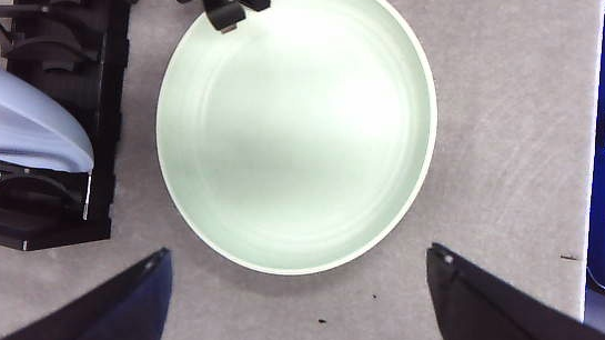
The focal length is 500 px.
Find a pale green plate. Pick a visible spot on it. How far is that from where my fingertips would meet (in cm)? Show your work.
Where the fingertips would meet: pixel (300, 262), depth ≈ 13.3 cm
Pale green plate: pixel (298, 116), depth ≈ 35.4 cm
Ahead = object depth − fingertip depth = 35.4 − 13.3 = 22.1 cm
Right of the fingertips ≈ -0.2 cm
Down from the fingertips ≈ -5.8 cm
Distance = √(ahead² + right² + down²) = √(22.1² + (-0.2)² + (-5.8)²) = 22.8 cm
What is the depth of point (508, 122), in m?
0.305
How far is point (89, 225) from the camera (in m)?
0.401
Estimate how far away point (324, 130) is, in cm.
34.7
